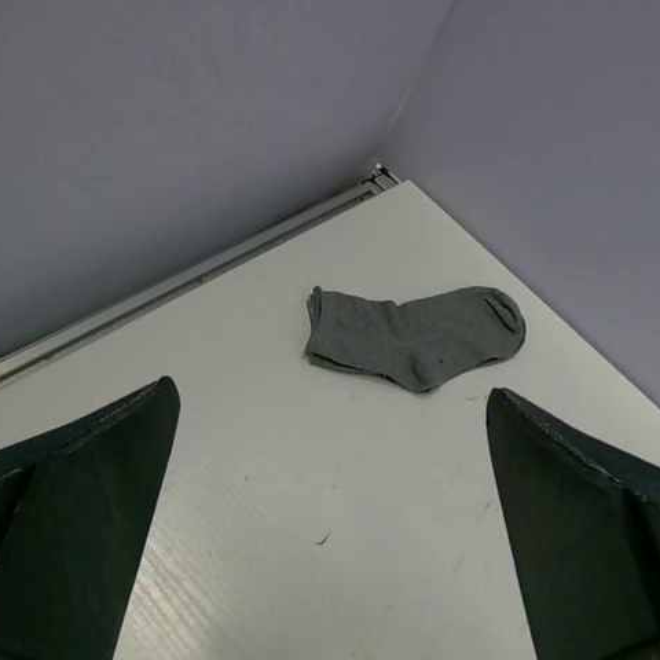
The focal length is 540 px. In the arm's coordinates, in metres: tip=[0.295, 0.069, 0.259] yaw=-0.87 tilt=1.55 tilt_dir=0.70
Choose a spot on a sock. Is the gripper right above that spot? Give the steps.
Sock: pixel (417, 344)
Where the gripper would land: (187, 588)
Gap right in the picture ≈ 0.161 m
Gap up in the picture ≈ 0.222 m
Picture right, in the arm's axes = (cos(yaw), sin(yaw)) = (cos(-0.87), sin(-0.87)) = (0.645, -0.764)
Picture up, in the arm's axes = (-sin(yaw), cos(yaw)) = (0.764, 0.645)
Move = gap right × picture right + gap up × picture up = 0.161 × (0.645, -0.764) + 0.222 × (0.764, 0.645) = (0.273, 0.020) m
Target = tip + move = (0.295, 0.069) + (0.273, 0.020) = (0.568, 0.089) m
Length of the move = √(0.273² + 0.020²) = 0.274 m
Lined up (within 0.02 m)? 0.274 ≥ 0.02, so no
